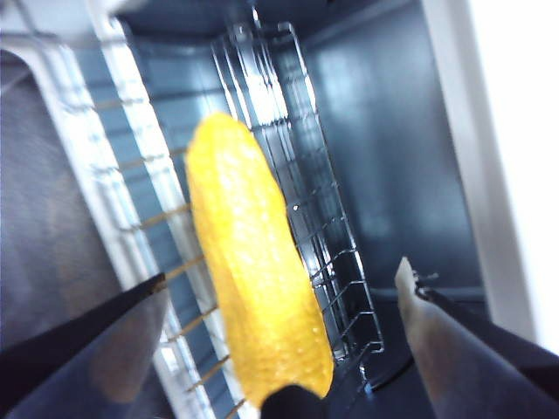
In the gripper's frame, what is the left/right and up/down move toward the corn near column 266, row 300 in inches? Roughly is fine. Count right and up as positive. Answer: (+0, -1)
